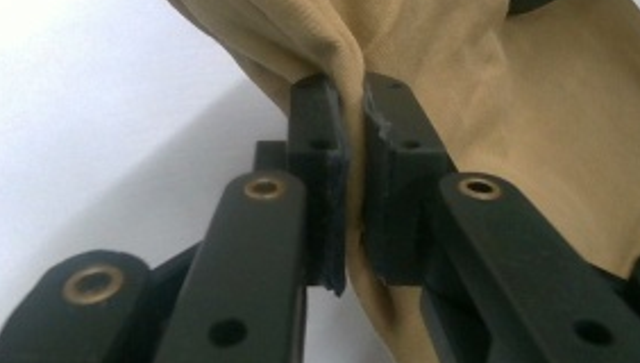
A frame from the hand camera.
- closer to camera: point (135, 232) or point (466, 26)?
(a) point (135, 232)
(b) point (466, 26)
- (b)
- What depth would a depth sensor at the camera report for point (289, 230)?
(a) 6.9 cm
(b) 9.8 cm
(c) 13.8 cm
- (a)
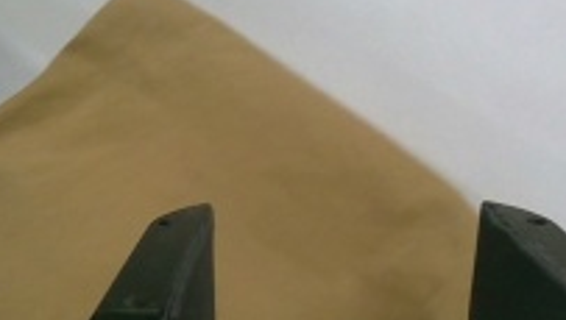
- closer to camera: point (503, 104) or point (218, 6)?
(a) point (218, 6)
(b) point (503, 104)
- (b)
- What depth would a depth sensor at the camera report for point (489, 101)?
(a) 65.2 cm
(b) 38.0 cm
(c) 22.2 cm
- (c)
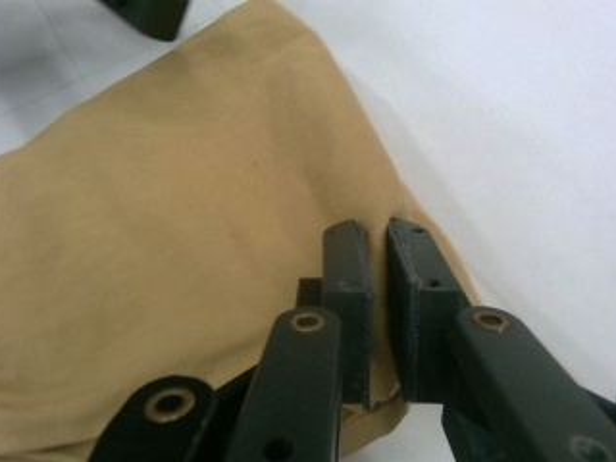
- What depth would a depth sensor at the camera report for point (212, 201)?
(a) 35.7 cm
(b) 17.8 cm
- (b)
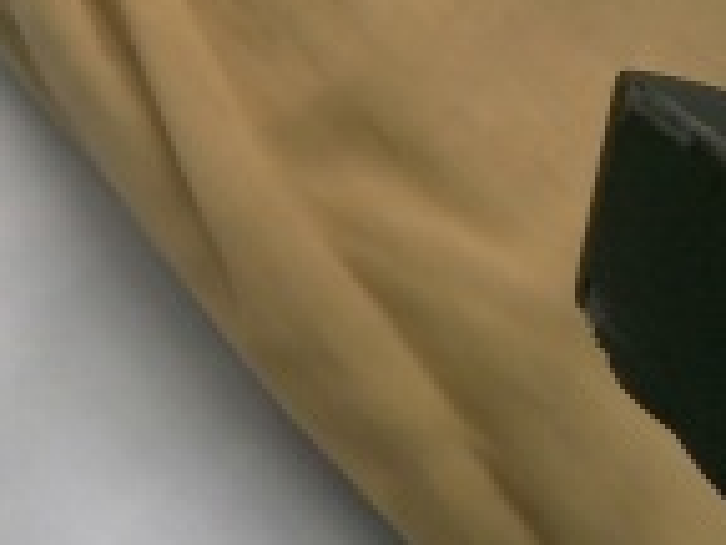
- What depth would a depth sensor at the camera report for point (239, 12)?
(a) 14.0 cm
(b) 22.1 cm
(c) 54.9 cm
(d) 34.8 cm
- (a)
